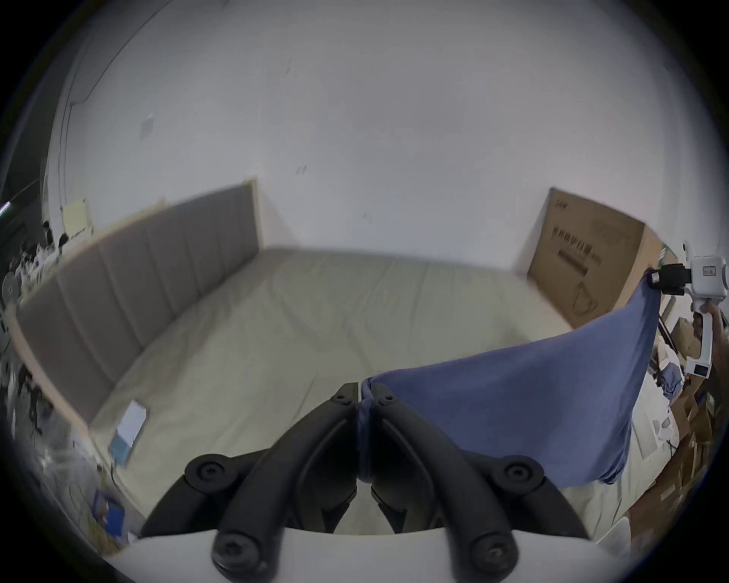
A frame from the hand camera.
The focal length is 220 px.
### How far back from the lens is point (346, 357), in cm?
around 49.5 centimeters

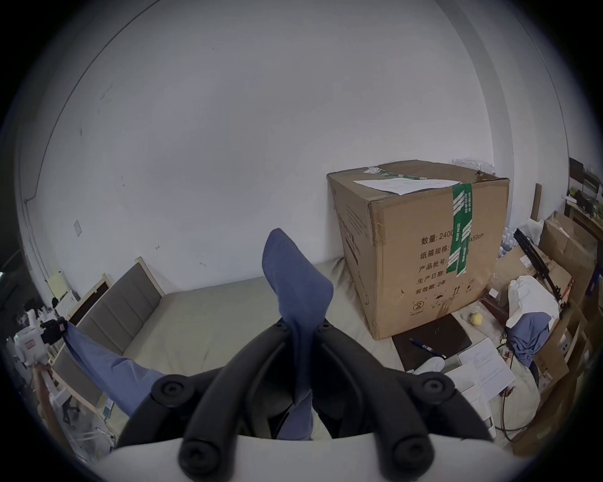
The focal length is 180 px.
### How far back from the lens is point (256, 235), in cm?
around 104.1 centimeters

